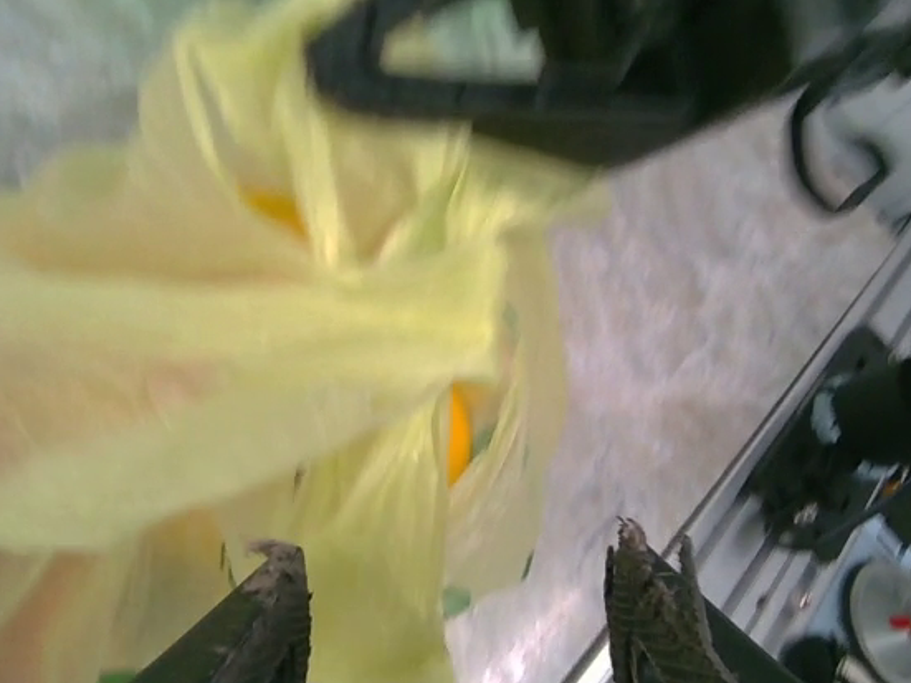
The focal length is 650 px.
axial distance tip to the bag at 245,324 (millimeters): 34
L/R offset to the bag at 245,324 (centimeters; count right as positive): -3.8
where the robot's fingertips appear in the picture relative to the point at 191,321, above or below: below
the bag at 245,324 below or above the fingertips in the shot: above
